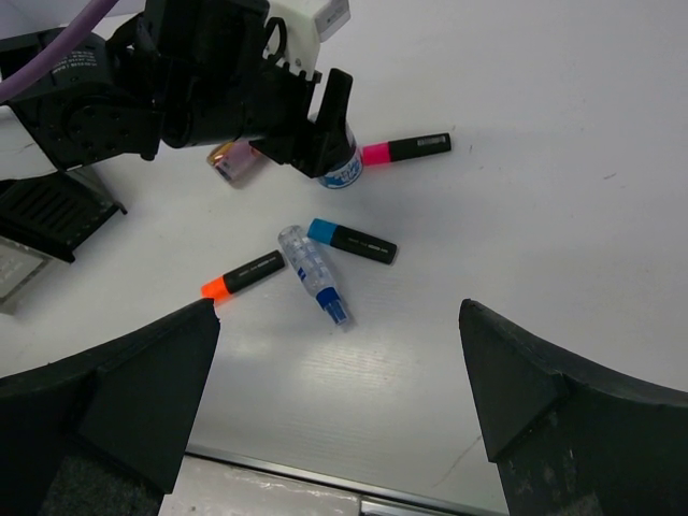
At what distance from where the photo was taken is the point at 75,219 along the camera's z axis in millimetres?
568

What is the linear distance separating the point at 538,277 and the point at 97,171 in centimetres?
64.8

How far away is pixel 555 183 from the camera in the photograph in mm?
449

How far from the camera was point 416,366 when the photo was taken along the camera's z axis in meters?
0.42

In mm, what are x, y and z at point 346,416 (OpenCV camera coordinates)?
(-7, 160, 416)

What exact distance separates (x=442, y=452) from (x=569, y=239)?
9.53 inches

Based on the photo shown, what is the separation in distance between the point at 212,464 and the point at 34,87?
1.206 feet

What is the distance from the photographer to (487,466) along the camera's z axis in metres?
0.37

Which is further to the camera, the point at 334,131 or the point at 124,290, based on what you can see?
the point at 124,290

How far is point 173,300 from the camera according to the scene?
525mm

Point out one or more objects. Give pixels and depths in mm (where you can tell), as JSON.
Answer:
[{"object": "orange-capped marker", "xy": [241, 273], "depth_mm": 493}, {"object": "clear tube", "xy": [313, 276]}, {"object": "blue-capped marker", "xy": [353, 242], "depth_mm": 470}]

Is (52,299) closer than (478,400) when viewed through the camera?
No

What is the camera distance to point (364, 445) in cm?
40.2

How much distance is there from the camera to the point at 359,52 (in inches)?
23.52

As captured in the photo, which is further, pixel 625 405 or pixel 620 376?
pixel 620 376

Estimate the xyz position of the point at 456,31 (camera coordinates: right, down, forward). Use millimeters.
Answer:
(138, -301, 564)

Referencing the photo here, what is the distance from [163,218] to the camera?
0.58 metres

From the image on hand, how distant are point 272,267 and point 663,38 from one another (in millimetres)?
521
